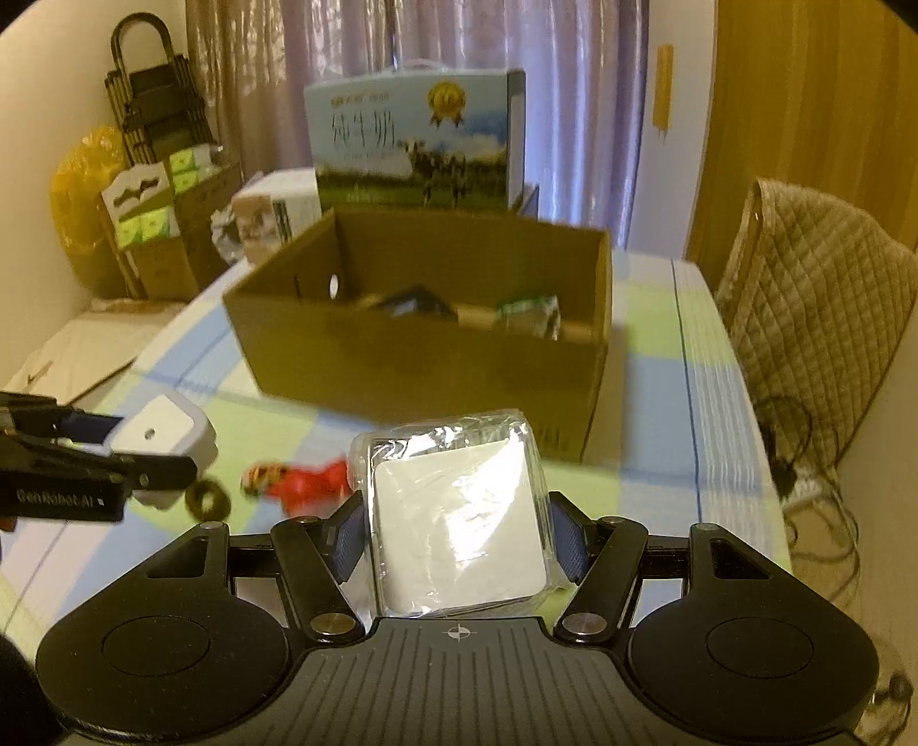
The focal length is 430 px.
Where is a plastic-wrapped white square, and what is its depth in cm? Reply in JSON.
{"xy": [457, 496], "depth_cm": 12.9}
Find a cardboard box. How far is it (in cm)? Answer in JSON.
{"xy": [342, 356], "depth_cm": 34.8}
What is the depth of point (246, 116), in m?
1.40
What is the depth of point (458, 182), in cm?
48.5
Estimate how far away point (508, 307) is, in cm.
49.5
